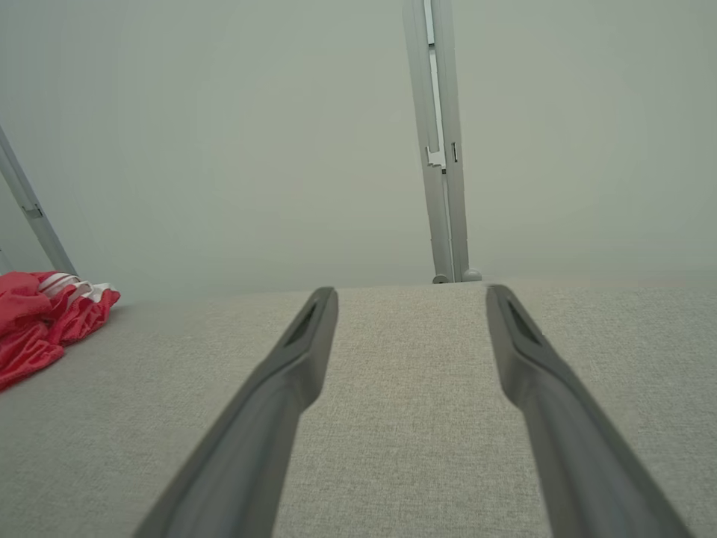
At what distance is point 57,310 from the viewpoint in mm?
514

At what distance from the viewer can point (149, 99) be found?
2.577ft

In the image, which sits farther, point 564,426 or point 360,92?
point 360,92

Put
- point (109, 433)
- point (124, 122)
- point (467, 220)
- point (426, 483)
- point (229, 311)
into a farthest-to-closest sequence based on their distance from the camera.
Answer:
point (124, 122), point (467, 220), point (229, 311), point (109, 433), point (426, 483)

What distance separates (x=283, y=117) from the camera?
2.384 feet

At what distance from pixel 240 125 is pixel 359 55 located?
0.276 m

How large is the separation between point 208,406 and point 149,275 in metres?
0.776

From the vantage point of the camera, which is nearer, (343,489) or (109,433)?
(343,489)

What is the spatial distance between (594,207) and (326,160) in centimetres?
51.8

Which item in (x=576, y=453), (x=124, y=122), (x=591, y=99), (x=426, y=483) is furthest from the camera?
(x=124, y=122)

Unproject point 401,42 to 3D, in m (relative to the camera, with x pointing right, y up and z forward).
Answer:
(0.073, 0.385, 0.617)

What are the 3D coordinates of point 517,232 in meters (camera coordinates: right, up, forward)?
(0.314, 0.073, 0.699)

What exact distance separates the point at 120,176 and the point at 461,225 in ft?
2.540

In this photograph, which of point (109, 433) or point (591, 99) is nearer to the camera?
point (109, 433)

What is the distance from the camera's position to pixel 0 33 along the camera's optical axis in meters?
0.813

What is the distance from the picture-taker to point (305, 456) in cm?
26.6

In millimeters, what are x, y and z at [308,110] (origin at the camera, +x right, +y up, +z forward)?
(-94, 299, 707)

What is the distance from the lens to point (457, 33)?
1.946 feet

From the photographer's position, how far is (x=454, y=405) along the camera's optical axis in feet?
0.905

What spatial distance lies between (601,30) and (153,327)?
2.604ft

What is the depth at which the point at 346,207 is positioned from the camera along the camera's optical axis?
2.527 feet

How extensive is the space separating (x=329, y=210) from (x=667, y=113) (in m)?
0.630

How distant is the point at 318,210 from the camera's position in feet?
2.587
